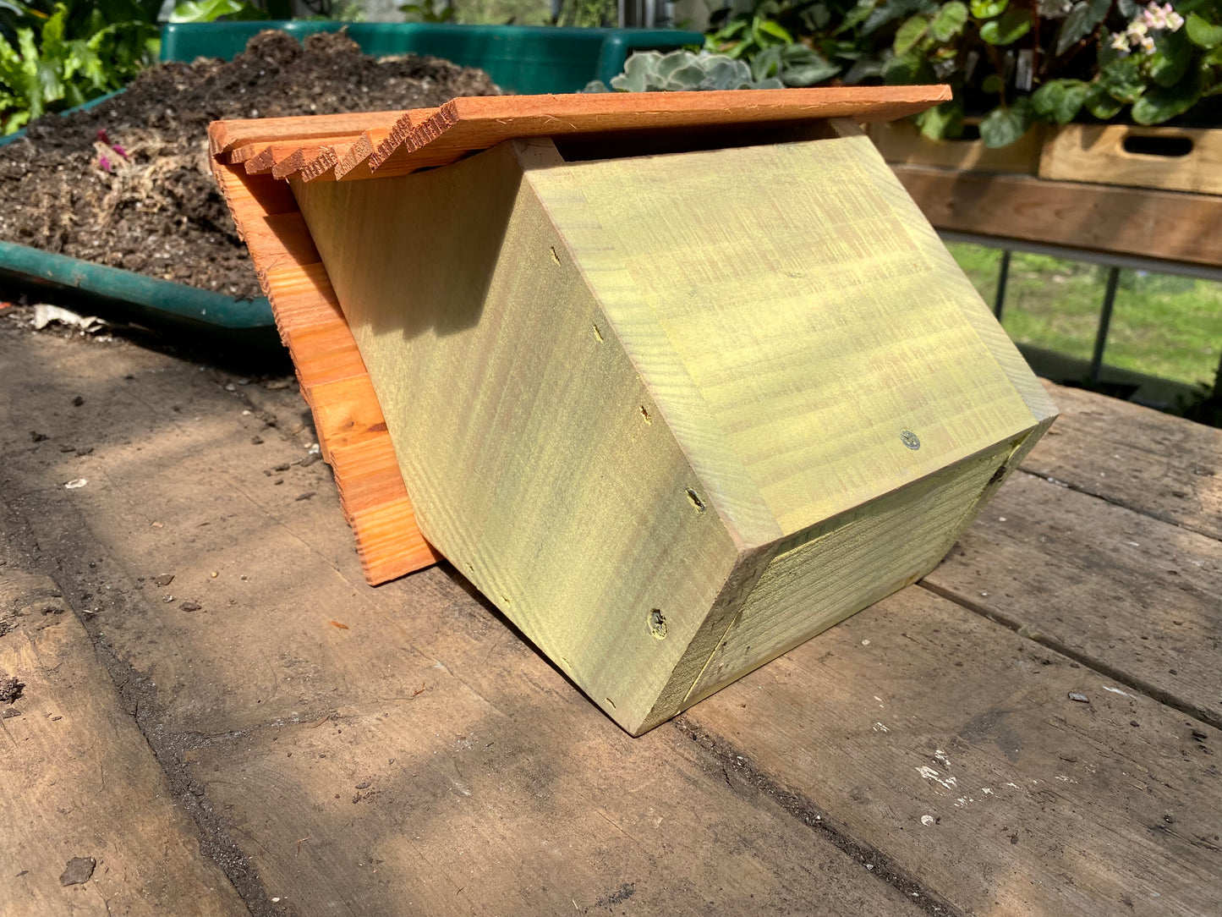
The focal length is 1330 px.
> How far is the birdhouse side panel at (805, 317) from me, looking through this camera? (in centimeters)
About 46.2 cm.
> Tell me the distance between the birdhouse side panel at (805, 317) and the green plastic tray at (458, 46). (in centimeters)
About 77.1 cm.
